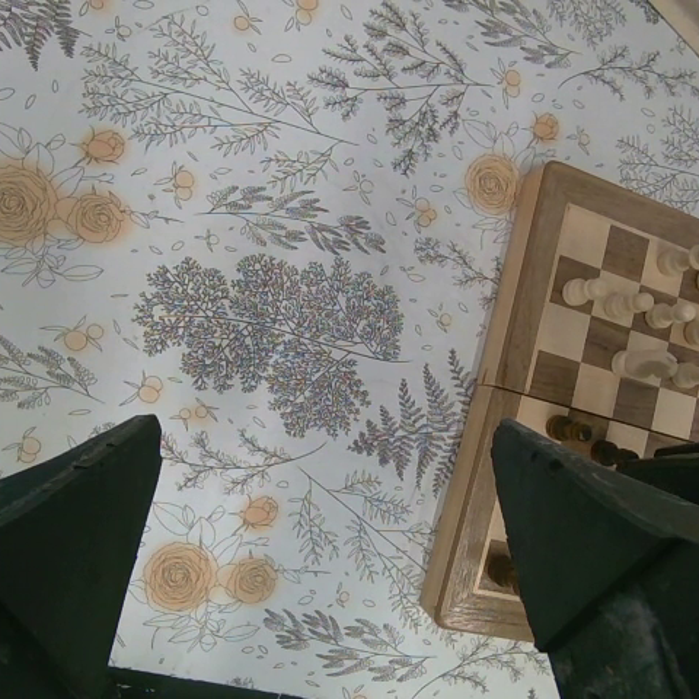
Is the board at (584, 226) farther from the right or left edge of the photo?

left

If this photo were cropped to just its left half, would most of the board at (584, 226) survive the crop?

no

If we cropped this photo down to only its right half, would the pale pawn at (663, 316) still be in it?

yes

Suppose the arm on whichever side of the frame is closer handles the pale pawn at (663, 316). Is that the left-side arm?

no

